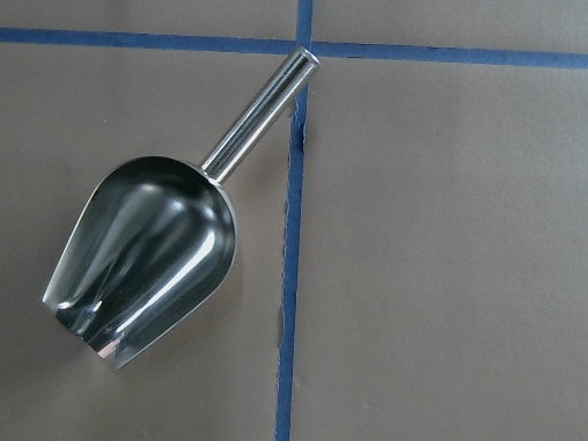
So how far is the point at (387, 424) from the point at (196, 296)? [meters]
roughly 0.159 meters
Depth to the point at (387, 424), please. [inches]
Close to 14.5 inches.
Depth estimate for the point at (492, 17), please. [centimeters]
Somewhere near 37.3 centimeters.
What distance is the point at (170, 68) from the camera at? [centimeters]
Approximately 37.5 centimeters.
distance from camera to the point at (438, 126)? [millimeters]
Roughly 372 millimeters from the viewpoint.
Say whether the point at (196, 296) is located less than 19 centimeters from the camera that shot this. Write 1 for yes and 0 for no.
0
